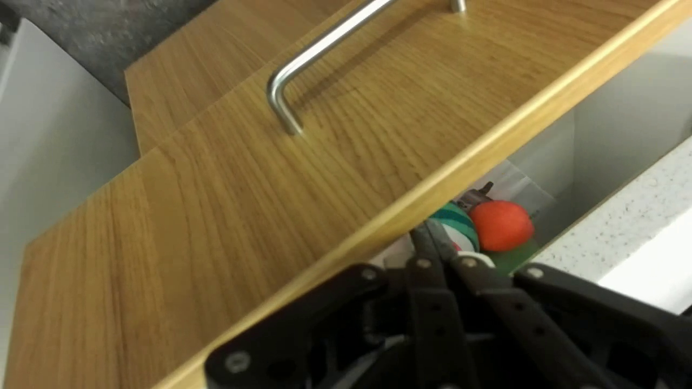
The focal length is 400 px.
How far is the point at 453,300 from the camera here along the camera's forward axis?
10.0cm

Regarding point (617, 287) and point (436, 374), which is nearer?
point (436, 374)

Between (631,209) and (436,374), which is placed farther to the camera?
(631,209)

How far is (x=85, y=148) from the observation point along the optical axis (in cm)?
55.2

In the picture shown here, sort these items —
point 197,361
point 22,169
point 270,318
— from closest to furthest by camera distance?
point 270,318 → point 197,361 → point 22,169

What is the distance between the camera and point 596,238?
215 millimetres

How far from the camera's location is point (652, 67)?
0.940 ft

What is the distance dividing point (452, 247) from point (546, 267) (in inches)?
1.22

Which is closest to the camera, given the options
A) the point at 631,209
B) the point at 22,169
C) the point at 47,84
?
the point at 631,209

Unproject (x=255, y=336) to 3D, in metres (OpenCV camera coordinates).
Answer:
(-0.022, 0.034, 0.094)

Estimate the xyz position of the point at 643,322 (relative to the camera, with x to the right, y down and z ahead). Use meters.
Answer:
(0.073, 0.031, 0.098)

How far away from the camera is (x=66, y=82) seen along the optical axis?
0.654m

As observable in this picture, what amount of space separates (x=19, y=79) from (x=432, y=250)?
0.637 metres

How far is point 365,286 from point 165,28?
0.859 metres

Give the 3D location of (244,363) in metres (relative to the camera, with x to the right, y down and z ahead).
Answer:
(-0.022, 0.037, 0.086)

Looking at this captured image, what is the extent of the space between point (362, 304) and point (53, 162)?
0.497 metres

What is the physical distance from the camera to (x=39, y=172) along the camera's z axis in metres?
0.429

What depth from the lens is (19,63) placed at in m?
0.568

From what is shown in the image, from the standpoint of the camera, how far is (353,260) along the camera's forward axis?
6.10 inches

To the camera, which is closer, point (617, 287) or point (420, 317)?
point (420, 317)

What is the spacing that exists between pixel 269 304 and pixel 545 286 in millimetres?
96

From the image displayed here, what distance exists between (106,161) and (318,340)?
596mm

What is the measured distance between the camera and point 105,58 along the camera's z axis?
2.563ft
